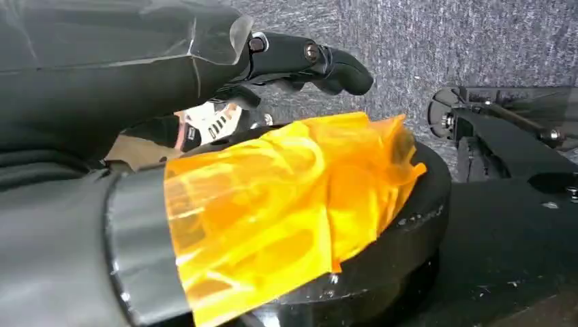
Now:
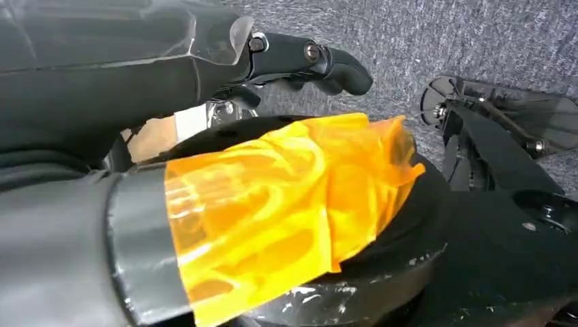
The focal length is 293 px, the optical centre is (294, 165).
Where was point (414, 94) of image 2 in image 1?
[420, 110]
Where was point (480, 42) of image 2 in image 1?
[475, 50]
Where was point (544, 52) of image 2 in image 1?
[541, 49]
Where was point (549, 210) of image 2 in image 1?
[574, 191]
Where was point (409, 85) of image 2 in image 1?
[413, 102]
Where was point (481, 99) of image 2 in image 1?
[487, 103]
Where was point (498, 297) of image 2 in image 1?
[521, 272]
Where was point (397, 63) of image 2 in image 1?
[397, 83]
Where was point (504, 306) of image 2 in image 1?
[528, 281]
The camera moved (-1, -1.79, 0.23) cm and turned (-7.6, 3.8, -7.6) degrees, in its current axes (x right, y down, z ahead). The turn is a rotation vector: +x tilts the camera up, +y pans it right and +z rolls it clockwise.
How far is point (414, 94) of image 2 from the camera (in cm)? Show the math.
Same point in image 1: (420, 110)
Lens distortion: small
Corrected for the turn = (420, 110) rotated by (7.6, -3.8, 7.6) degrees = (410, 87)
Shift in y = 87 - 94 = -7 px, too small to triangulate
Depth by eye ≈ 66.6 cm
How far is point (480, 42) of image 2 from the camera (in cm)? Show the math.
Same point in image 1: (475, 50)
Lens distortion: small
Corrected for the turn = (475, 50) rotated by (7.6, -3.8, 7.6) degrees = (475, 33)
Shift in y = 33 - 42 = -9 px, too small to triangulate
Depth by eye ≈ 57.1 cm
